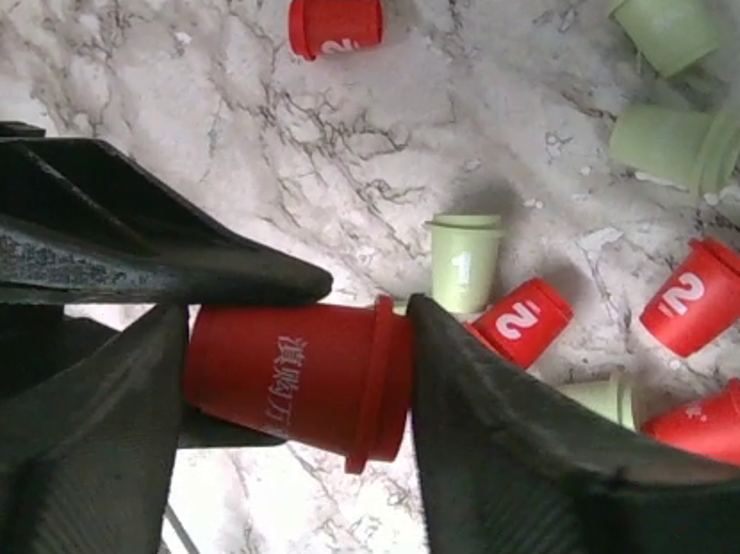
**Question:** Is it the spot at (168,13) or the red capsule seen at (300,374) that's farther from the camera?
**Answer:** the spot at (168,13)

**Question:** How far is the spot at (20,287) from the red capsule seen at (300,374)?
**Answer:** 55 mm

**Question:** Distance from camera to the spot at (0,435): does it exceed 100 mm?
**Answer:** no

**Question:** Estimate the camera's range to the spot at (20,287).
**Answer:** 125 mm

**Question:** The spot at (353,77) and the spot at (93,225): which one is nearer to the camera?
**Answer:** the spot at (93,225)

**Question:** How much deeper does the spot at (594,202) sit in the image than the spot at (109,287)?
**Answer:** 189 mm

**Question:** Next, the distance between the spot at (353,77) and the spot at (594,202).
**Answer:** 135 mm

